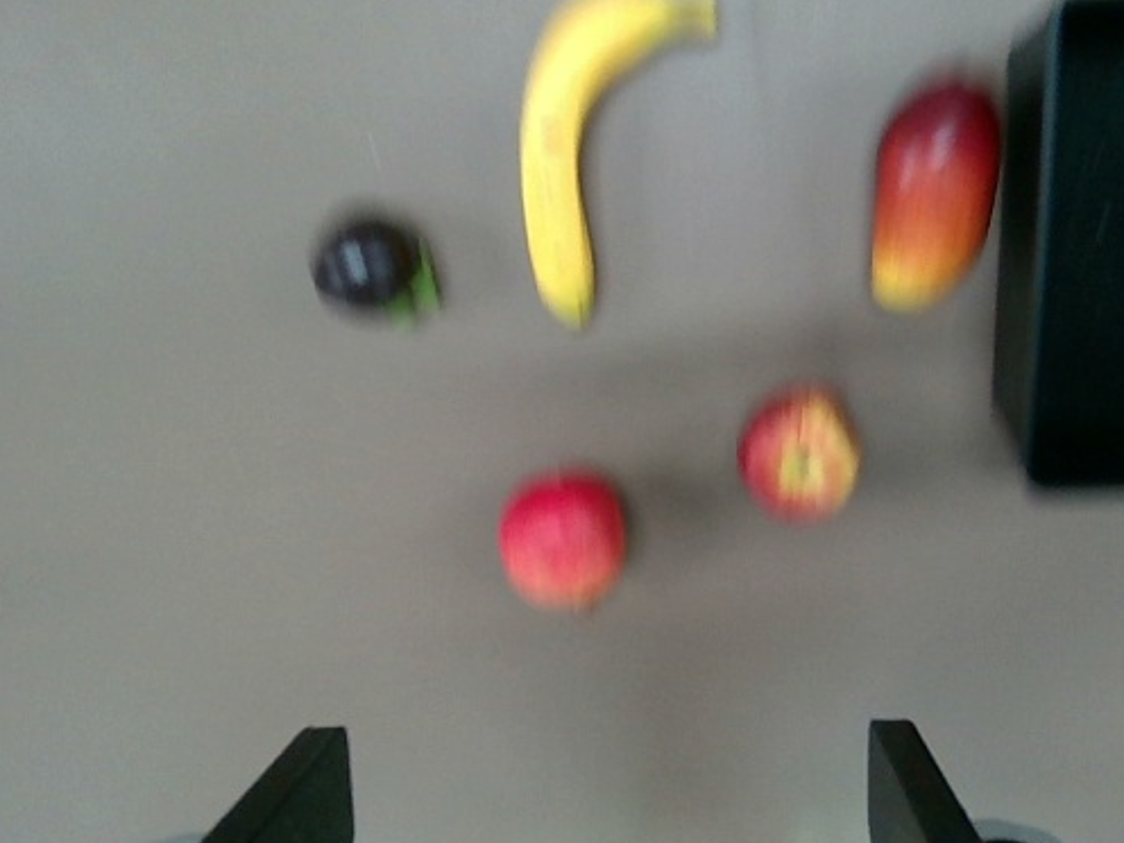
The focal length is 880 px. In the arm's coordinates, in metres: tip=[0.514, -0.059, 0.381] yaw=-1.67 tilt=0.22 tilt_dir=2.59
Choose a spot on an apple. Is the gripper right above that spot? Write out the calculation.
Apple: at (796, 445)
Spot straight below the gripper: (715, 333)
Offset right in the image ≈ 0.046 m
Offset up in the image ≈ -0.053 m
Image right, in the arm's axes = (cos(yaw), sin(yaw)) = (cos(-1.67), sin(-1.67)) = (-0.099, -0.995)
Image up, in the arm's axes = (-sin(yaw), cos(yaw)) = (0.995, -0.099)
Move = offset right × image right + offset up × image up = 0.046 × (-0.099, -0.995) + (-0.053) × (0.995, -0.099) = (-0.057, -0.041) m
Target = tip + move = (0.514, -0.059) + (-0.057, -0.041) = (0.457, -0.100) m
Length of the move = √((-0.057)² + (-0.041)²) = 0.070 m
Lined up (within 0.02 m)? 0.070 ≥ 0.02, so no
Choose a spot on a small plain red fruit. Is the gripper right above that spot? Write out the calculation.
Small plain red fruit: at (560, 531)
Spot straight below the gripper: (715, 333)
Offset right in the image ≈ -0.088 m
Offset up in the image ≈ -0.105 m
Image right, in the arm's axes = (cos(yaw), sin(yaw)) = (cos(-1.67), sin(-1.67)) = (-0.099, -0.995)
Image up, in the arm's axes = (-sin(yaw), cos(yaw)) = (0.995, -0.099)
Move = offset right × image right + offset up × image up = -0.088 × (-0.099, -0.995) + (-0.105) × (0.995, -0.099) = (-0.096, 0.098) m
Target = tip + move = (0.514, -0.059) + (-0.096, 0.098) = (0.418, 0.039) m
Length of the move = √((-0.096)² + 0.098²) = 0.137 m
Lined up (within 0.02 m)? 0.137 ≥ 0.02, so no
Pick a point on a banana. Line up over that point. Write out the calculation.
Banana: at (622, 16)
Spot straight below the gripper: (715, 333)
Offset right in the image ≈ -0.046 m
Offset up in the image ≈ 0.174 m
Image right, in the arm's axes = (cos(yaw), sin(yaw)) = (cos(-1.67), sin(-1.67)) = (-0.099, -0.995)
Image up, in the arm's axes = (-sin(yaw), cos(yaw)) = (0.995, -0.099)
Move = offset right × image right + offset up × image up = -0.046 × (-0.099, -0.995) + 0.174 × (0.995, -0.099) = (0.178, 0.029) m
Target = tip + move = (0.514, -0.059) + (0.178, 0.029) = (0.692, -0.030) m
Length of the move = √(0.178² + 0.029²) = 0.180 m
Lined up already (within 0.02 m)? 0.180 ≥ 0.02, so no
